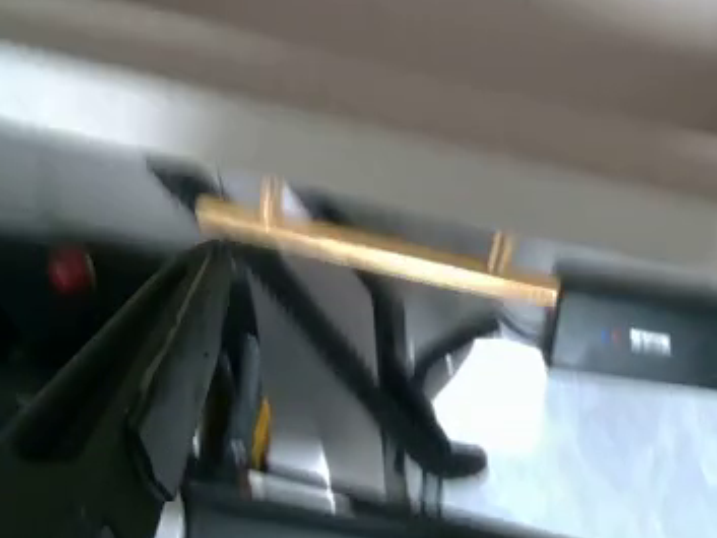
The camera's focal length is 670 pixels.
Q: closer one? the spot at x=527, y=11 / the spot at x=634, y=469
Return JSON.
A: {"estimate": "spot at x=527, y=11"}
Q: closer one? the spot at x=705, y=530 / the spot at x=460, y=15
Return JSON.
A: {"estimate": "spot at x=460, y=15"}
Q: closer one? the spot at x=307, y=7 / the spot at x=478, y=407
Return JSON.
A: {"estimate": "spot at x=307, y=7"}
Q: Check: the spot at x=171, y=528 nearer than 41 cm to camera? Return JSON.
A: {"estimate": true}
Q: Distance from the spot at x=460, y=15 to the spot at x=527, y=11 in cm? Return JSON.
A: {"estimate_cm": 3.2}
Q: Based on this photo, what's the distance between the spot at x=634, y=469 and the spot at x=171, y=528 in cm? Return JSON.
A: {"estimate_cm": 60.6}
